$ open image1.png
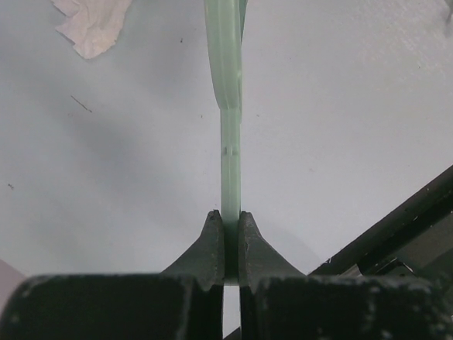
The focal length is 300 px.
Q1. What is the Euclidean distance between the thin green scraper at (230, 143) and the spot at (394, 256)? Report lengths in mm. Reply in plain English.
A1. Somewhere around 302 millimeters.

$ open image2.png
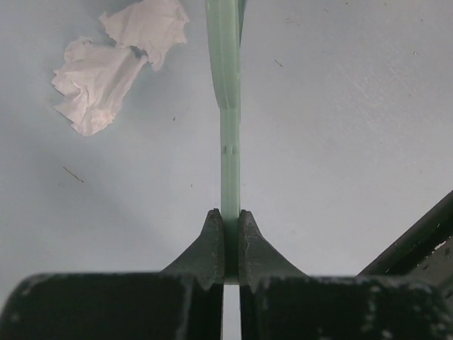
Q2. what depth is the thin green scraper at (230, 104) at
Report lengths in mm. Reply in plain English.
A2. I'd estimate 124 millimeters.

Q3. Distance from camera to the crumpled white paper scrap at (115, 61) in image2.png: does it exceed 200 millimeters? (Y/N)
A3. Y

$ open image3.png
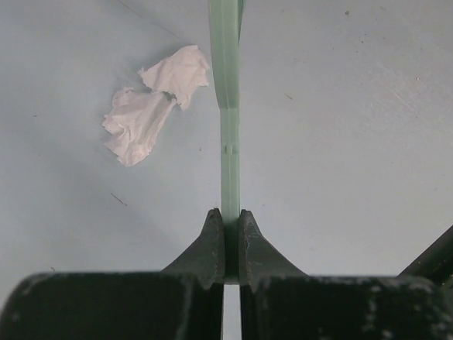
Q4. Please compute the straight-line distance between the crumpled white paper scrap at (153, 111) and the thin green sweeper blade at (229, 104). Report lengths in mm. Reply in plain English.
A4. Looks like 241 millimeters.

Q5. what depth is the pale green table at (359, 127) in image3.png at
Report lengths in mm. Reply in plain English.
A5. About 328 millimeters.

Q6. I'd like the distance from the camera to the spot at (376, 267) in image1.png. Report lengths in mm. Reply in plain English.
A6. It's about 344 millimeters away.

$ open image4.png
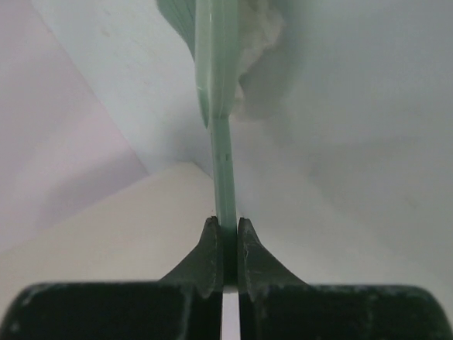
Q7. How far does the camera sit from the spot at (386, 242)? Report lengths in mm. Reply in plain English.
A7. Around 173 millimeters.

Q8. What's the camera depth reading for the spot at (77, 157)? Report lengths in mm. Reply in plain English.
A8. It's 525 millimeters away.

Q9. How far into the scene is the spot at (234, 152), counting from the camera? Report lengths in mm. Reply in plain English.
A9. About 256 millimeters.

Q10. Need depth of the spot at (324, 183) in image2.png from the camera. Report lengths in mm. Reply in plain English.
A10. About 322 millimeters from the camera.

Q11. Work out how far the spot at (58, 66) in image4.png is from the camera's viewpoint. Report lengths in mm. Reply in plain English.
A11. About 511 millimeters from the camera.

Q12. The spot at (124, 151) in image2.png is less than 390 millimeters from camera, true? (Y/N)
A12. Y

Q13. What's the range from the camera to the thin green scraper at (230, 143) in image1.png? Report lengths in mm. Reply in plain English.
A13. The camera is 126 millimeters from the thin green scraper at (230, 143) in image1.png.

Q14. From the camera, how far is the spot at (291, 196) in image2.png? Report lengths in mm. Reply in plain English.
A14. Estimated at 324 millimeters.

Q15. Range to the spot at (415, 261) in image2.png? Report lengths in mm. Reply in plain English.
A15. I'd estimate 344 millimeters.

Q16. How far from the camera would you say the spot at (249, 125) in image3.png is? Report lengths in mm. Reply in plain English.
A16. The depth is 344 millimeters.

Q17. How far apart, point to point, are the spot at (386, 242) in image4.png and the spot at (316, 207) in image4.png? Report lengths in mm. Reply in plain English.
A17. approx 49 millimeters

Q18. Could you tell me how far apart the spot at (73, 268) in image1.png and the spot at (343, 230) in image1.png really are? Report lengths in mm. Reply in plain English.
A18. About 333 millimeters.

